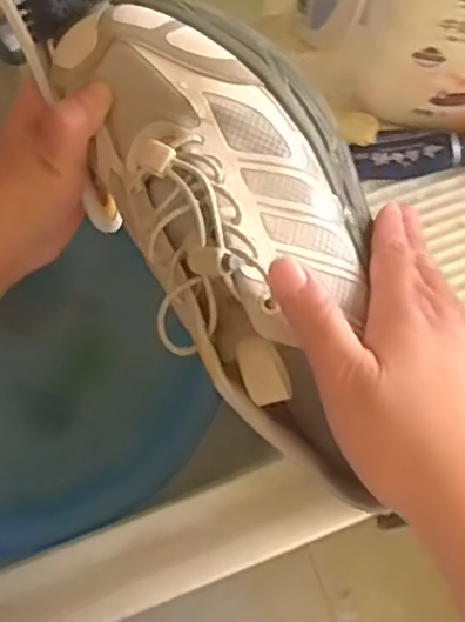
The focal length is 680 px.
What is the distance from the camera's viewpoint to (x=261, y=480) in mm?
487

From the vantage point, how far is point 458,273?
1.640 ft

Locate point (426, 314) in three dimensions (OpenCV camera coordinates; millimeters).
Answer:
(75, 0, 275)

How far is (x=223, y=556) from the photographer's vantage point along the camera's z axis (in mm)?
471

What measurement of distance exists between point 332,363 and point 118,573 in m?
0.286

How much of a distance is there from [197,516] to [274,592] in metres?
0.871

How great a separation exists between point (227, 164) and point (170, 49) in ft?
0.188

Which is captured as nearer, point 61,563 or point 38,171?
point 38,171

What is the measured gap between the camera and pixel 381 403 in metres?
0.251

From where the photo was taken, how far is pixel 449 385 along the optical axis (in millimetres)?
253

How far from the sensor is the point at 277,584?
1274 millimetres

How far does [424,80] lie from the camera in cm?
48.5

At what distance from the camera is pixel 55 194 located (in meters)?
0.321

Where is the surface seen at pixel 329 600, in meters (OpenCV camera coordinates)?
(0.157, 0.472, 1.242)

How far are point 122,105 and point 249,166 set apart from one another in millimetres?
68

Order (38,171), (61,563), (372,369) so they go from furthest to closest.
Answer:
(61,563)
(38,171)
(372,369)

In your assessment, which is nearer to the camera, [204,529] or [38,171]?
[38,171]

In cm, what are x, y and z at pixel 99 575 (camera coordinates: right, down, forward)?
(-8.8, 16.9, 47.2)

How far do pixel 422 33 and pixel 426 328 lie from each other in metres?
0.269

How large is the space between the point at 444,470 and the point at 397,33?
0.328 meters

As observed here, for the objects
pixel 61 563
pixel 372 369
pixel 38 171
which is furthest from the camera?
pixel 61 563

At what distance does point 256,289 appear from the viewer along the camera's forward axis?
27.5cm

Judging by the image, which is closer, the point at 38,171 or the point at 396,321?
the point at 396,321
